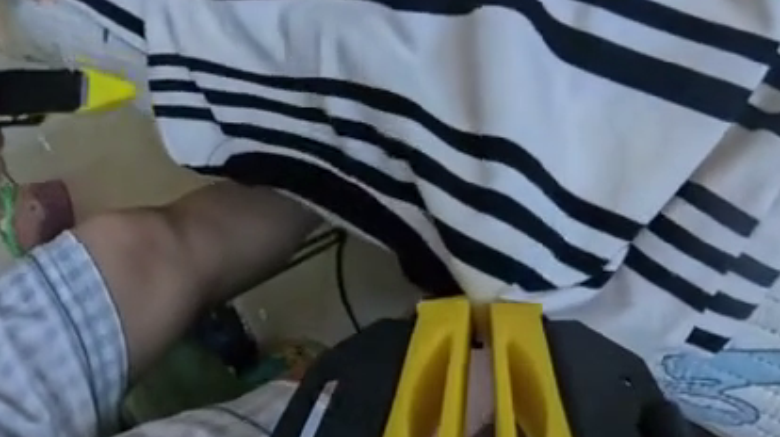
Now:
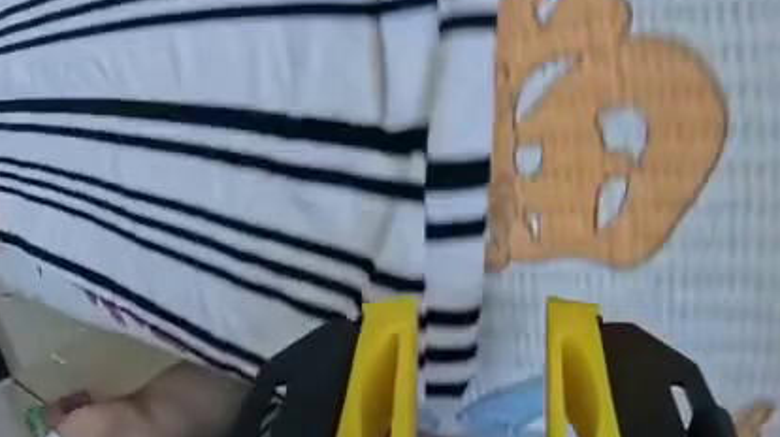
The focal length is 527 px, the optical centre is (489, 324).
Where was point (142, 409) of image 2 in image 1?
[175, 228]
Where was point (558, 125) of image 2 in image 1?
out of view
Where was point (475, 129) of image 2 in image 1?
out of view
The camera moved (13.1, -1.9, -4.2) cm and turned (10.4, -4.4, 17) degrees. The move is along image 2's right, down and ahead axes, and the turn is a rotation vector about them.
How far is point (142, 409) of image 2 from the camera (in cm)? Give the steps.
In image 1: (175, 228)
Lens distortion: too large to triangulate
Estimated depth ~ 55.8 cm
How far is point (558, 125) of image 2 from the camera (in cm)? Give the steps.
In image 1: out of view, so can't triangulate
Estimated depth ~ 20.0 cm
